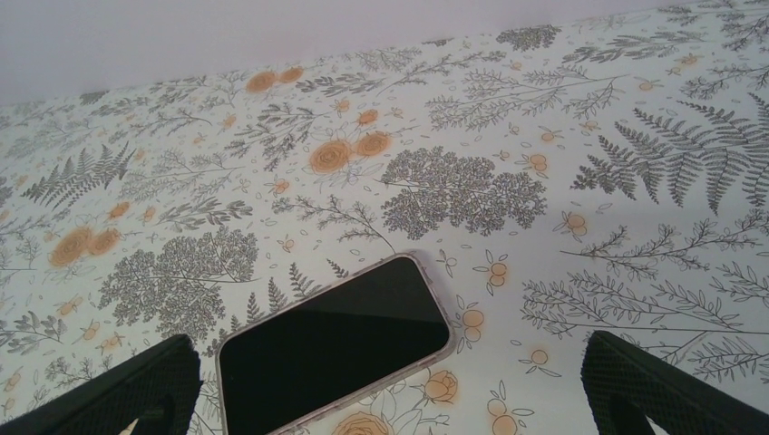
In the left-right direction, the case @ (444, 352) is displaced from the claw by 30 millimetres right.
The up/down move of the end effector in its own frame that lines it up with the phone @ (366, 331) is 95 millimetres down.
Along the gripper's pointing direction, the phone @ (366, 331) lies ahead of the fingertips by 118 millimetres.
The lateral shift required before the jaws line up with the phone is 17 millimetres left.
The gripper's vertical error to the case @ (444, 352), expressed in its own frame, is 96 millimetres down.
